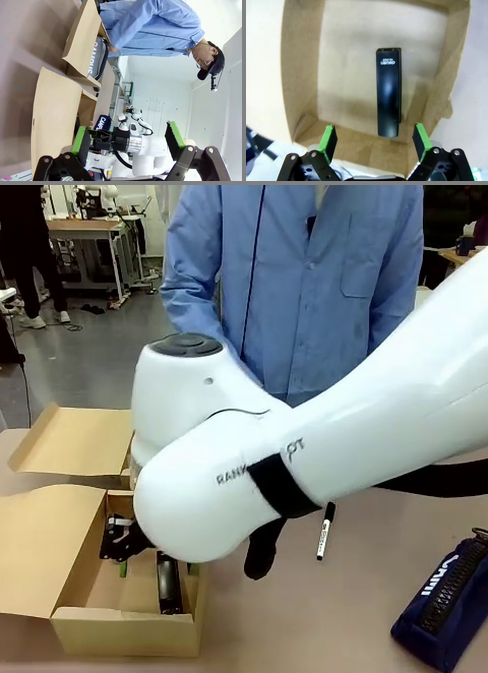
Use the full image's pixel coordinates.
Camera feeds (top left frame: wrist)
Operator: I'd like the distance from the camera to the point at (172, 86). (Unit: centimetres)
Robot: 365.4 centimetres.
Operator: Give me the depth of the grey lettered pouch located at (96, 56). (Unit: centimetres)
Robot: 57.4 centimetres.
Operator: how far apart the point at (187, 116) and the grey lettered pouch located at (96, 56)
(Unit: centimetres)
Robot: 363.9 centimetres.
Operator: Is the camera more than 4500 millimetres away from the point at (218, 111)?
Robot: No.
